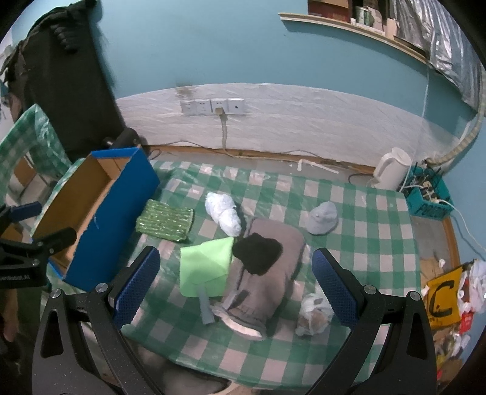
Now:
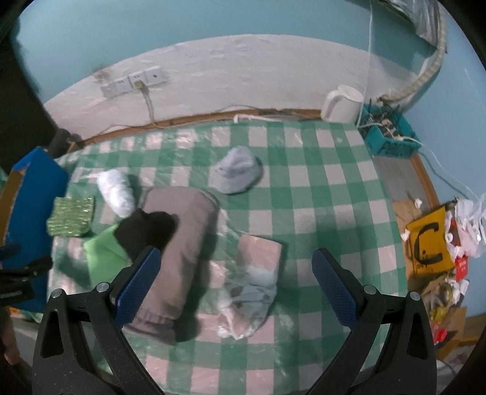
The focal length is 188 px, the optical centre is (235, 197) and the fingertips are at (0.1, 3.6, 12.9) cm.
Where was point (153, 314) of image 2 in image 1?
[260, 312]
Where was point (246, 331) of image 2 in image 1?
[320, 329]
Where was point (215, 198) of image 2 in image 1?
[304, 235]
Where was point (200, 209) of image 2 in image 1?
[297, 242]
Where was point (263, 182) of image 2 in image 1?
[337, 229]
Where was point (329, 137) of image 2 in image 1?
[384, 202]
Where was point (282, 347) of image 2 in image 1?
[330, 349]
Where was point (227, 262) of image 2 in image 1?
[305, 283]
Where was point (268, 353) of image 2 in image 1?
[323, 352]
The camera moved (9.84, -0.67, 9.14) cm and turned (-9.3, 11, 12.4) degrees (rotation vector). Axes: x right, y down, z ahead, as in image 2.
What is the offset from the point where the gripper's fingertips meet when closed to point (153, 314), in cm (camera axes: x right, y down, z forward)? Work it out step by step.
Match in image 1: (260, 312)
Lens distortion: too large to triangulate
Depth ≈ 14.7 cm
Right of the camera ≈ -8.1 cm
Down from the camera ≈ 11.7 cm
Offset = (right, down, depth) − fingertips = (-8.1, 11.7, 14.7) − (0.1, 3.6, 12.9) = (-8.2, 8.1, 1.8) cm
Between the fingers? no
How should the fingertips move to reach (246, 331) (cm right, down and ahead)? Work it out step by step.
Match in image 1: (320, 329)
Lens distortion: too large to triangulate
Depth ≈ 14.6 cm
Right of the camera ≈ 1.1 cm
Down from the camera ≈ 12.9 cm
Offset = (right, down, depth) − fingertips = (1.1, 12.9, 14.6) − (0.1, 3.6, 12.9) = (1.0, 9.3, 1.7) cm
Between the fingers? no
